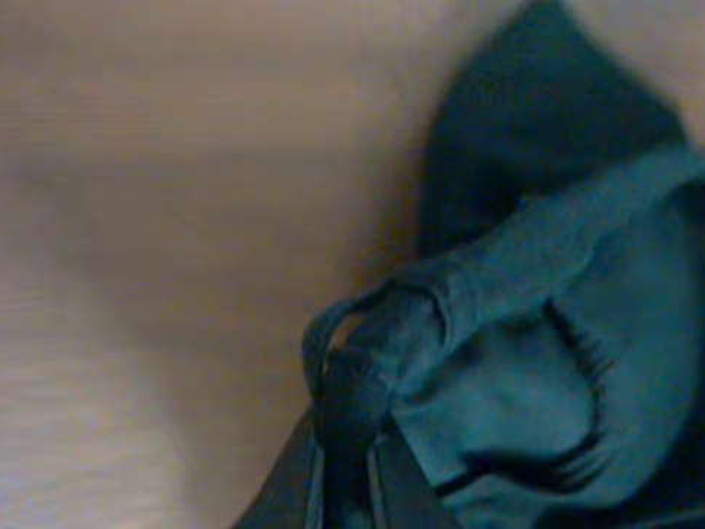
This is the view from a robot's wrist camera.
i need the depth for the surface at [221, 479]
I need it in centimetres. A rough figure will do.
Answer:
about 22 centimetres
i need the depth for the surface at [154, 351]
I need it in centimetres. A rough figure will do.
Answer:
about 21 centimetres
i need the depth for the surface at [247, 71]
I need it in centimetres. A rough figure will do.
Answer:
about 22 centimetres
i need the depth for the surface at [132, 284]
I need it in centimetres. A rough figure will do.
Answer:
about 21 centimetres
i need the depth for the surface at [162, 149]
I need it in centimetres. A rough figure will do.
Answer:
about 21 centimetres
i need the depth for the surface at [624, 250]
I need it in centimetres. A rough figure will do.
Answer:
about 25 centimetres
